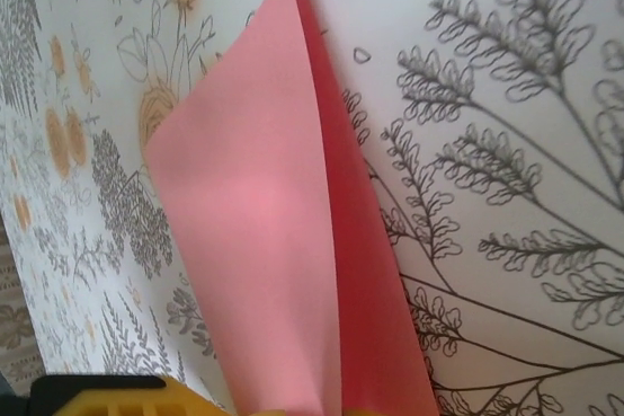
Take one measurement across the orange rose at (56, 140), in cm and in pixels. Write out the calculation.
Actual size ≈ 4.0 cm
Edges: (50, 108), (64, 178)
Size in the image = √((64 − 50)² + (178 − 108)²) = 71 px
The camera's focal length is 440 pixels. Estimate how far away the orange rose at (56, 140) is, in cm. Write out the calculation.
Distance = focal length × actual size / size in the image = 440 × 4.0 / 71 = 24.8 cm
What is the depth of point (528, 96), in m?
0.062
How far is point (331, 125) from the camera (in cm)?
8.9
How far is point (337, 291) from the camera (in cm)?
9.8
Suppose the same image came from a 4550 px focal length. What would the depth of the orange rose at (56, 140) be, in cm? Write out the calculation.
Distance = focal length × actual size / size in the image = 4550 × 4.0 / 71 = 256.3 cm
